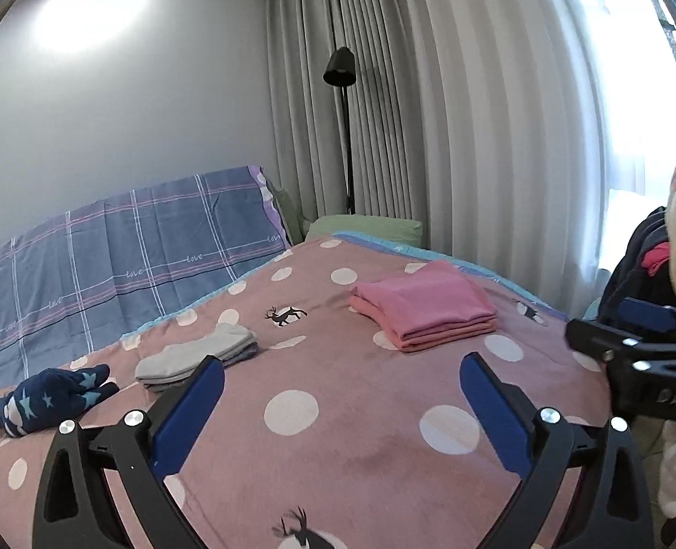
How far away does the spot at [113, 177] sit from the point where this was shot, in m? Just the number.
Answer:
0.904
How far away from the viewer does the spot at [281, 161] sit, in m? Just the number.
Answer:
1.537
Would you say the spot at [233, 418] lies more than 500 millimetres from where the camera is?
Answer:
no
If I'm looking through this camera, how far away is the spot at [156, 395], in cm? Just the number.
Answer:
35.4
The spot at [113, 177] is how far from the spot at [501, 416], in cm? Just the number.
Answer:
139.9
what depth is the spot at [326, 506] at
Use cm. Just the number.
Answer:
20.0
